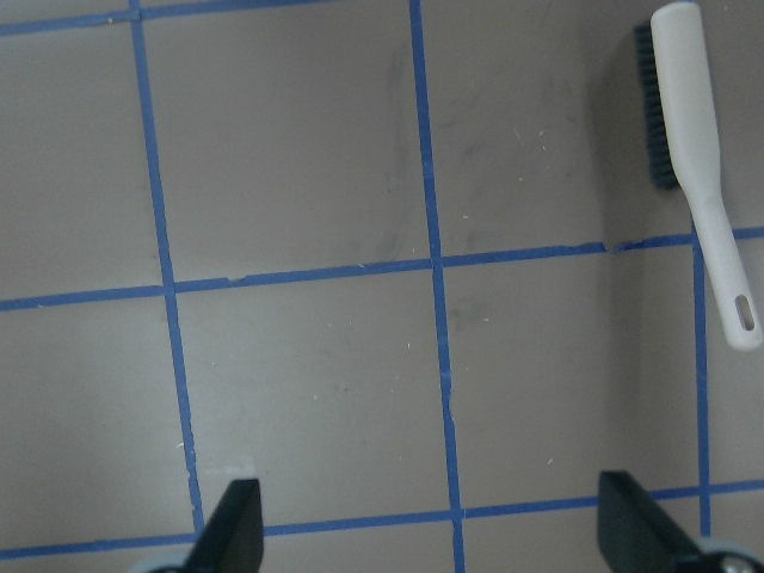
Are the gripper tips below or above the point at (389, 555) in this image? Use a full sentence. In the image, the gripper tips are above the point at (389, 555).
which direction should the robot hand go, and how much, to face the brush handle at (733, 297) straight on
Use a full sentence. Getting the TCP in line with the brush handle at (733, 297) takes 250 mm to the right and 23 mm up.
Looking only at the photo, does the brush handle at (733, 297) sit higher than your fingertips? Yes.
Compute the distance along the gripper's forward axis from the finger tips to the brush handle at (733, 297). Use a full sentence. The forward offset of the brush handle at (733, 297) from the gripper's fingertips along the gripper's axis is 265 mm.
